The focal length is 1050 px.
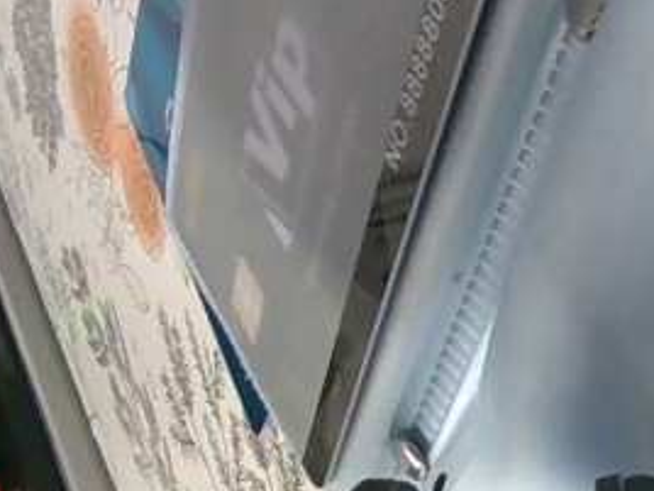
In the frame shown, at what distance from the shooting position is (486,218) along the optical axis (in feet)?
0.339

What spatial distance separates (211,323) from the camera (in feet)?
0.701

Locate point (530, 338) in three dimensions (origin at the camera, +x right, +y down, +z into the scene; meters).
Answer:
(0.020, 0.009, 0.102)

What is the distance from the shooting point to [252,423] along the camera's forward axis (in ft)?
0.665

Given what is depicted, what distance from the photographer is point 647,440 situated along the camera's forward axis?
0.089 meters

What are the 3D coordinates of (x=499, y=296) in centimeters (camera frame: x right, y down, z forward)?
(1.8, 0.5, 10.6)

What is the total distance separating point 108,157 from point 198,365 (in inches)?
2.53

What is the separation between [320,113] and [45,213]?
24.7 centimetres

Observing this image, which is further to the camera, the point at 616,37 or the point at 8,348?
the point at 8,348

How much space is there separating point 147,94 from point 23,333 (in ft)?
0.643

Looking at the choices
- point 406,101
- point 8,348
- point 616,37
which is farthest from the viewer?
point 8,348

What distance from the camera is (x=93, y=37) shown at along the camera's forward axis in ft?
0.850

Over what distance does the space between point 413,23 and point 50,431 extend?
303 millimetres

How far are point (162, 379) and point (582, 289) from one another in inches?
7.10

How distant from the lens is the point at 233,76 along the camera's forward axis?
0.452 ft

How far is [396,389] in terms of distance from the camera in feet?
0.407

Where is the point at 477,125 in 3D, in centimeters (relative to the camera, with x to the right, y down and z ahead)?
(1.4, -1.1, 9.5)

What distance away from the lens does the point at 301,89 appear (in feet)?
0.398

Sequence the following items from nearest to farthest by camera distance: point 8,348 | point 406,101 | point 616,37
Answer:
point 616,37 < point 406,101 < point 8,348

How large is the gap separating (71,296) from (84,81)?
3.34 inches

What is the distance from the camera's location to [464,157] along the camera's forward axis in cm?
9.8

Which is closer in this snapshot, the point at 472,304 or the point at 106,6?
the point at 472,304
